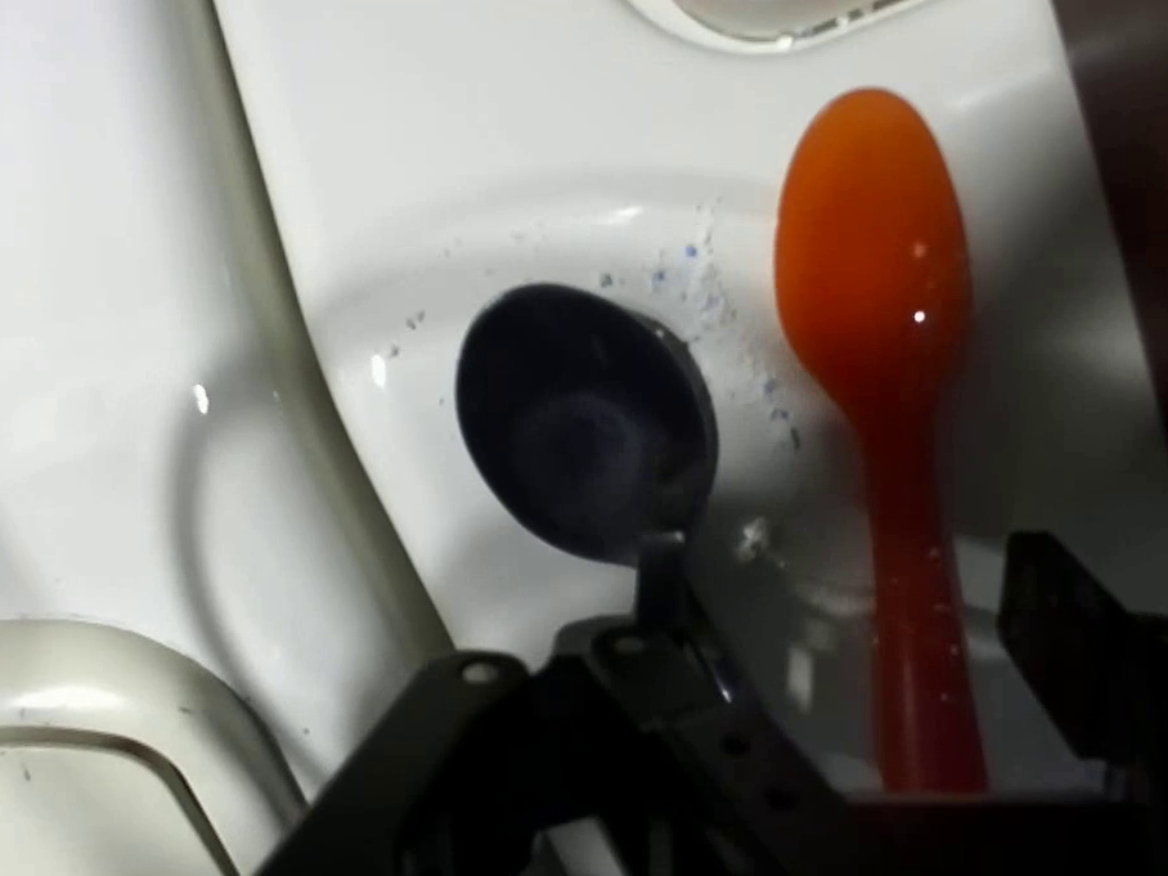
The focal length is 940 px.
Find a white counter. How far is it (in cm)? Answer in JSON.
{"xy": [428, 117], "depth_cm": 16.8}
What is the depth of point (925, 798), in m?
0.099
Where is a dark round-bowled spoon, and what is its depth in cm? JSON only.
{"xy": [583, 425], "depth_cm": 15.5}
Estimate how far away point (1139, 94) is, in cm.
14.1
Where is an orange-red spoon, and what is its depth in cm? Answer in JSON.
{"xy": [872, 245], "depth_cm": 14.9}
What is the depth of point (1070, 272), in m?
0.166
